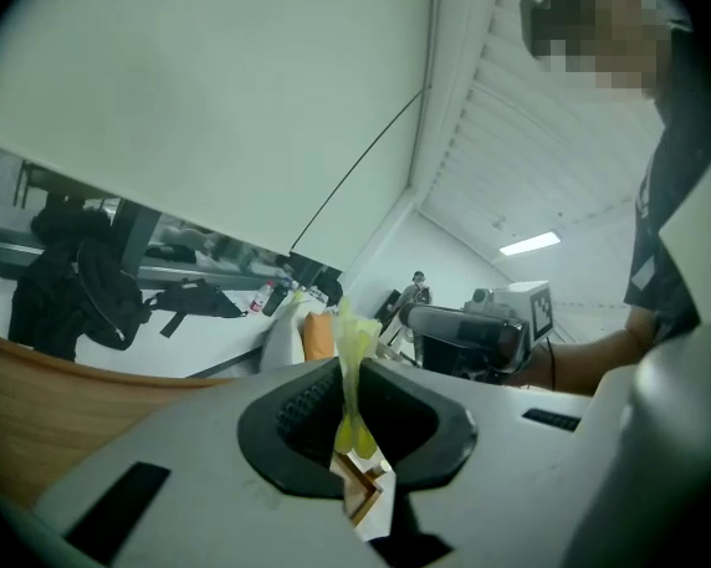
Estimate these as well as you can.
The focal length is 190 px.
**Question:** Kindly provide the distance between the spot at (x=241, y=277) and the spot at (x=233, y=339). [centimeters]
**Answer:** Approximately 47.5 cm.

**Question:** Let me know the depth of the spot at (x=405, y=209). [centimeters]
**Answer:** Approximately 279.8 cm.

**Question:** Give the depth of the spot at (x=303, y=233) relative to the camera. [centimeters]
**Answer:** Approximately 118.5 cm.

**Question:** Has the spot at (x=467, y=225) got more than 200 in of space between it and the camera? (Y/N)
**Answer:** N.

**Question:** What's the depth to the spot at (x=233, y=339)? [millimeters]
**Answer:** Approximately 832 mm.

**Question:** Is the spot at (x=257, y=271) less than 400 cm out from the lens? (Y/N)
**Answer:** Y.

